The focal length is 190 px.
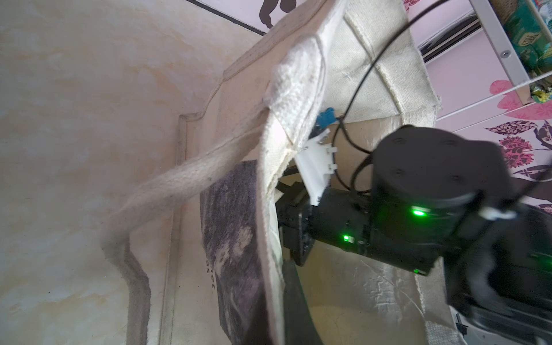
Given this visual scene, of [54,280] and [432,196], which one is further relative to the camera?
[54,280]

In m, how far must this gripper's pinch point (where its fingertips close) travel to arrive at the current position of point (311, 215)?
0.10

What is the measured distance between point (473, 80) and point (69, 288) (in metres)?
1.04

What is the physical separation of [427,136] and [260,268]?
0.13m

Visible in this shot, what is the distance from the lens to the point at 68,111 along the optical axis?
246 mm

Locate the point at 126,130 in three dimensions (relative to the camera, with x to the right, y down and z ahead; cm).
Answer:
(-21.6, -4.6, 27.6)

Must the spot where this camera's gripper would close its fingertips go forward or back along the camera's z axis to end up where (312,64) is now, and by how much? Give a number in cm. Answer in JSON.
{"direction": "back", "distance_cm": 2.0}

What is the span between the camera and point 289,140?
75 mm

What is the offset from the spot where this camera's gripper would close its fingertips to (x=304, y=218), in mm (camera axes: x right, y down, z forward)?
(25, -6, 84)

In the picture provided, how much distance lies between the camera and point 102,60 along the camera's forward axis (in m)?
0.28

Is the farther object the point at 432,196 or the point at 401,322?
the point at 401,322

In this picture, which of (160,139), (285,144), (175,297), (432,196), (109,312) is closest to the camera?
(285,144)

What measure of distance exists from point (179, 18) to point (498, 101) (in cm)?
90.8

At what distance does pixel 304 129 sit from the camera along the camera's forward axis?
0.08m

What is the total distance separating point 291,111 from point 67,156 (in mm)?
307

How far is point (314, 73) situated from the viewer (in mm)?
74

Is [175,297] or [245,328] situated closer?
[245,328]

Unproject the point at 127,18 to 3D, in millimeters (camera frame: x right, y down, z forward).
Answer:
(-253, -232, 324)

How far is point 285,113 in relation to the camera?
71 millimetres

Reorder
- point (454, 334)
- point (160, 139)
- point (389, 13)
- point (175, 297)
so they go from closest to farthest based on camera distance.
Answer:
point (389, 13), point (454, 334), point (175, 297), point (160, 139)

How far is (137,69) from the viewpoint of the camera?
0.31m

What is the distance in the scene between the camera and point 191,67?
365 mm

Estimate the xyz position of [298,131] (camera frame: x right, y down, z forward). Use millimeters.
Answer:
(8, -13, 75)

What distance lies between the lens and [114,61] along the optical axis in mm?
293

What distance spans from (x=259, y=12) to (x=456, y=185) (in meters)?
0.56

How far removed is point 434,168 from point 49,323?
36.0 cm

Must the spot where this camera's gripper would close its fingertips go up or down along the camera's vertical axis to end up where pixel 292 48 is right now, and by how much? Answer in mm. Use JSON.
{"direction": "up", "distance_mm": 92}
